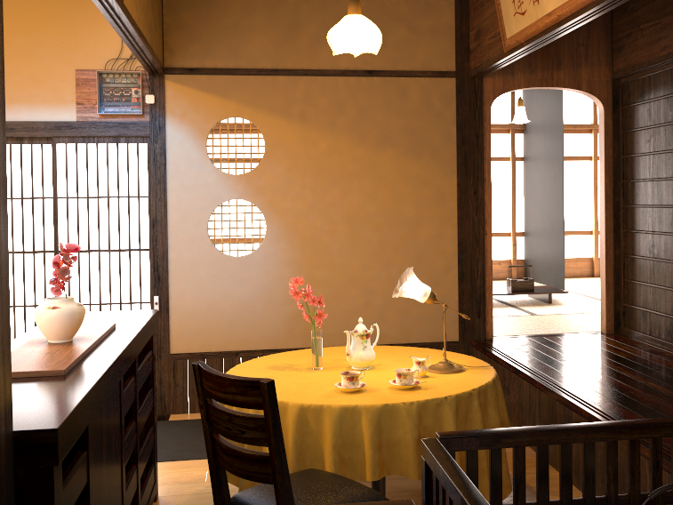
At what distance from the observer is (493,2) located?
207 inches

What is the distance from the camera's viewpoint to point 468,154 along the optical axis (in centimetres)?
592

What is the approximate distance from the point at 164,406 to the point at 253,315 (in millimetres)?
903

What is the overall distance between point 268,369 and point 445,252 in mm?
2393

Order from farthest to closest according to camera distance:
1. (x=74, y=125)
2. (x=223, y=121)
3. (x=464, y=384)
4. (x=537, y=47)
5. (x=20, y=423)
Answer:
(x=223, y=121)
(x=74, y=125)
(x=537, y=47)
(x=464, y=384)
(x=20, y=423)

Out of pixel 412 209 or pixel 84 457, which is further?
pixel 412 209

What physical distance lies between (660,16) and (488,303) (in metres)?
2.41

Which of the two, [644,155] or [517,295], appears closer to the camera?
[644,155]

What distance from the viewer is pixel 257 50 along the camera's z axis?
5707 millimetres

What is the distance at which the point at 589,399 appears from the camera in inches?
165

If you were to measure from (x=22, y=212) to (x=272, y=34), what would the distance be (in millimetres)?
2171

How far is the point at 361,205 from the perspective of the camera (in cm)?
586

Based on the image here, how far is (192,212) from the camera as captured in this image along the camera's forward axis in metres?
5.73

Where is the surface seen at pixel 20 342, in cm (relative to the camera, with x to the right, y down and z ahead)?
(-126, 36, 325)

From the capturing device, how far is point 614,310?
6.13 metres

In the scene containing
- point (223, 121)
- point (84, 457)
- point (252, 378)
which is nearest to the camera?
point (84, 457)

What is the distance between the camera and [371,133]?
19.2 feet

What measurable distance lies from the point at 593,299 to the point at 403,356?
4733 mm

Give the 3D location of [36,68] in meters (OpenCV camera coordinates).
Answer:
(-2.09, -1.28, 5.55)

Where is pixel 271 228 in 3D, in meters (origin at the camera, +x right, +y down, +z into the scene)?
(-0.47, -0.17, 5.80)

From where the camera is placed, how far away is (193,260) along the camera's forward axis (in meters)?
5.76

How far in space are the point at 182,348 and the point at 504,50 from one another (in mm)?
3070

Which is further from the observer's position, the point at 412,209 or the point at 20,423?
the point at 412,209
